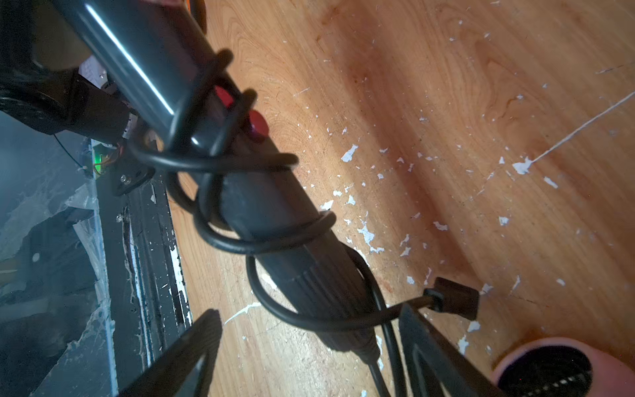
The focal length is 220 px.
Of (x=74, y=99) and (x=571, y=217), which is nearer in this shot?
(x=571, y=217)

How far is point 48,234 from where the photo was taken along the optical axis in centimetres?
35.3

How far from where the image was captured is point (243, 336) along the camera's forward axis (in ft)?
0.74

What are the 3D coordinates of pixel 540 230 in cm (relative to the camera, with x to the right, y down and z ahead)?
(17.5, 2.6, 16.9)

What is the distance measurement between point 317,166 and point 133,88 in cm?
17.6

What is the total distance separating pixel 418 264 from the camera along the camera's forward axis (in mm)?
189

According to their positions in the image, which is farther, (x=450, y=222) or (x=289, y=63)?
(x=289, y=63)

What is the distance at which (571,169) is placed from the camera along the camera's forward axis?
0.558ft

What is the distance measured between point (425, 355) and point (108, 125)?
16.37 inches

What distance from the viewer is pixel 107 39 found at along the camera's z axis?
0.07 metres

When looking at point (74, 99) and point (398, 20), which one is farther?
point (74, 99)

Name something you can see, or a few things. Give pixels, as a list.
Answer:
- plug [453, 302]
- black cord [264, 242]

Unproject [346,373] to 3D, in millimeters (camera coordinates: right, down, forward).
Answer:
(31, 143, 190)

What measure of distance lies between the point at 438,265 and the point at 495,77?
0.16 metres

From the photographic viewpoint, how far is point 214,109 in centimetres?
7.3

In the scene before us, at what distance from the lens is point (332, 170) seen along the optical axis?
0.750 ft

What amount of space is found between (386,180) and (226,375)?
240 millimetres

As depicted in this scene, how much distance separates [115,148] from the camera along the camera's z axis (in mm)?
331
